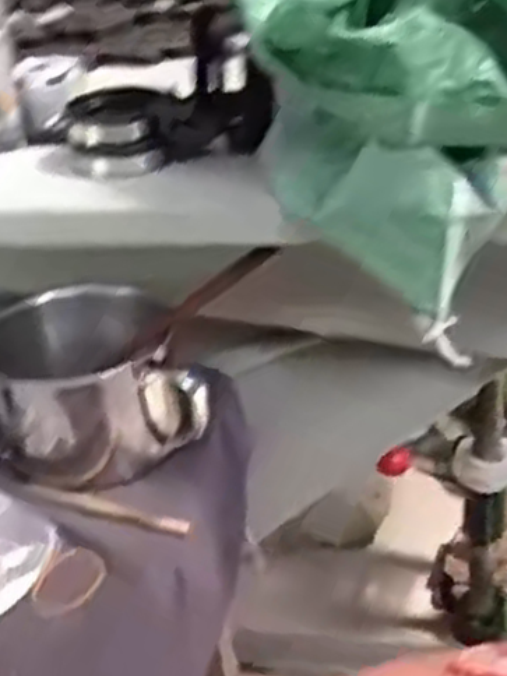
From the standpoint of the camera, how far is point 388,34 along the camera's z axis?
0.56 metres

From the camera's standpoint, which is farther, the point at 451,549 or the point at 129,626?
the point at 451,549

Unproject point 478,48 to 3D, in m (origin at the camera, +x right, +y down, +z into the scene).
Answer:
(0.116, -0.150, 0.565)

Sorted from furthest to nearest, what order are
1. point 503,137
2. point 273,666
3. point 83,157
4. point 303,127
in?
point 273,666 > point 83,157 > point 303,127 > point 503,137

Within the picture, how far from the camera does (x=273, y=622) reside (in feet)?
4.05

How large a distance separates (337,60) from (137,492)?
30.9 centimetres

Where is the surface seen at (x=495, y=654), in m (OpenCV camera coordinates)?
(0.078, 0.103, 0.355)

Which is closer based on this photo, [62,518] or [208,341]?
[62,518]

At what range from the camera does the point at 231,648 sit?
3.308ft

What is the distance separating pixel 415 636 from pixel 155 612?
695 mm

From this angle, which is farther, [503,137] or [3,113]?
[3,113]

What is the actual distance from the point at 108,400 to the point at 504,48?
1.066 ft

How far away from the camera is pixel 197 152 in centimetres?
71.1

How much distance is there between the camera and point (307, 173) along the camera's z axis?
63.8 cm

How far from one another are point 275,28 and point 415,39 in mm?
72

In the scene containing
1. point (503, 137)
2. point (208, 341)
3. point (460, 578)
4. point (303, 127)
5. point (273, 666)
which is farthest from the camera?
point (460, 578)

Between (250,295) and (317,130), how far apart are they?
187 millimetres

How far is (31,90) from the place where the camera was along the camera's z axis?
2.678 feet

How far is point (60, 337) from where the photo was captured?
782mm

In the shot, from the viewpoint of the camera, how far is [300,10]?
0.54m

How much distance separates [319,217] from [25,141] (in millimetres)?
257

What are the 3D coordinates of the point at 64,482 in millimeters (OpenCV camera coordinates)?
(-126, 97, 710)

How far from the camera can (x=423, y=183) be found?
22.59 inches
